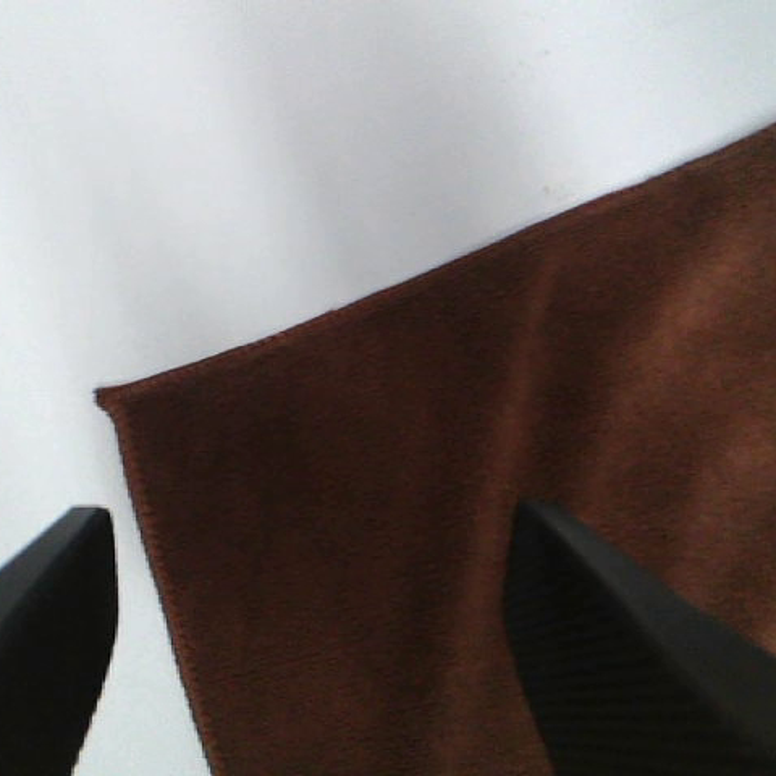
The off-center distance of the brown towel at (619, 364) from the gripper centerline is 9cm right.
The brown towel lies ahead of the gripper tips, along the gripper axis, by 10cm.
